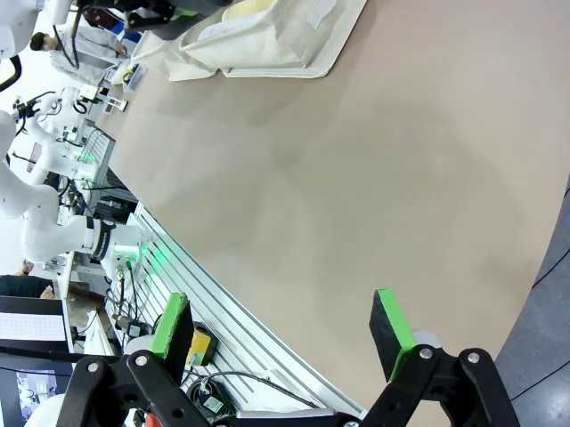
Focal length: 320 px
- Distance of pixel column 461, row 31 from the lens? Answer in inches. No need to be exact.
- 11 in
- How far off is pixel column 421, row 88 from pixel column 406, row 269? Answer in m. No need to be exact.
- 0.19 m
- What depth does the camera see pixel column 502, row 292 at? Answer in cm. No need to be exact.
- 22 cm
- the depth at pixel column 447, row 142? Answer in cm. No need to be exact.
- 28 cm
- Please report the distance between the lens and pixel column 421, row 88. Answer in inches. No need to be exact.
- 12 in
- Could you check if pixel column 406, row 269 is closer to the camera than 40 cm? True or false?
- true
